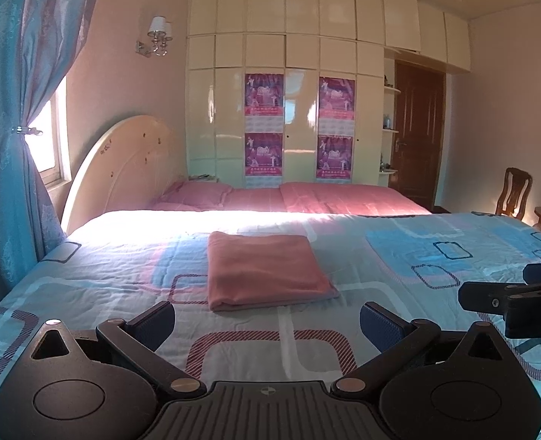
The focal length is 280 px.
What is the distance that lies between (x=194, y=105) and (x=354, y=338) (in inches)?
111.61

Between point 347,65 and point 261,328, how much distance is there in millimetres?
2976

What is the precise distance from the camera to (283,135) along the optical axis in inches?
114.09

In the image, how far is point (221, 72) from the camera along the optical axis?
2.610 metres

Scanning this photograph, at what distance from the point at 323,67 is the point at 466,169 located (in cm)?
225.6

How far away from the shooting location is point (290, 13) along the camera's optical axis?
2391 millimetres

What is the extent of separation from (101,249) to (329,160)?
8.821 ft

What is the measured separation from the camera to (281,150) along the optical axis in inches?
116.36

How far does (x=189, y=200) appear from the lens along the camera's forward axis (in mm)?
1983

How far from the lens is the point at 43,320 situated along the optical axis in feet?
1.322

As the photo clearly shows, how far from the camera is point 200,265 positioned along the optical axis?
67.1 cm

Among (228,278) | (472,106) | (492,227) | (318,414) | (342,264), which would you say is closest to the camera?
(318,414)

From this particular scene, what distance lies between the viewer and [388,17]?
241.2 cm

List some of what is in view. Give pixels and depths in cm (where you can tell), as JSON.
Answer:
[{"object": "brown door", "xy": [418, 137], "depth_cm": 339.4}, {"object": "cream wardrobe", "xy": [299, 107], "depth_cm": 280.1}, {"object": "blue curtain", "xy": [0, 145]}, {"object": "blue patterned bedspread", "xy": [401, 262], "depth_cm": 69.8}, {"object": "wooden chair", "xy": [514, 194]}, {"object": "cream headboard", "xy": [125, 164], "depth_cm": 140.7}]

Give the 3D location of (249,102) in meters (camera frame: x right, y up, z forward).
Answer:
(-0.213, 1.222, 2.750)

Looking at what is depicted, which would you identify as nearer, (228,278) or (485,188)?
(228,278)

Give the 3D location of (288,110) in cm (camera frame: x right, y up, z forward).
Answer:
(18.8, 114.5, 280.9)

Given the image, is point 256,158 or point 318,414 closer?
point 318,414
